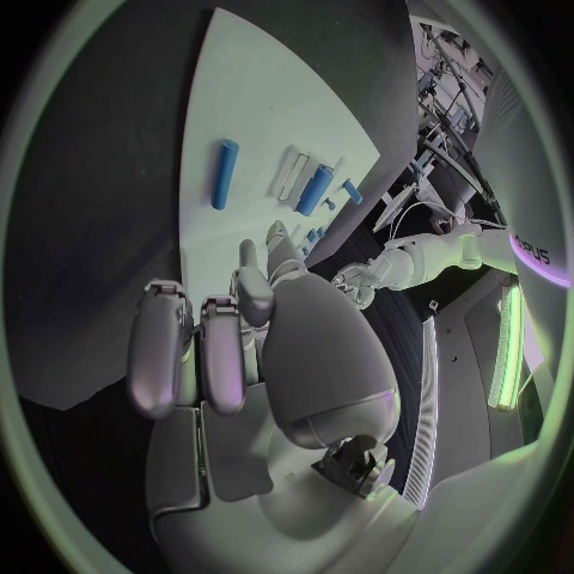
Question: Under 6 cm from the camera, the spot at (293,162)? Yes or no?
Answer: no

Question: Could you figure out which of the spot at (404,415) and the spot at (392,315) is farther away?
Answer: spot at (392,315)

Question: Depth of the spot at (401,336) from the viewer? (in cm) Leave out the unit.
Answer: 152.7

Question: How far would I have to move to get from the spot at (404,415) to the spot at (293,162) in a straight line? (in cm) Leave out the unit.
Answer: 181.5

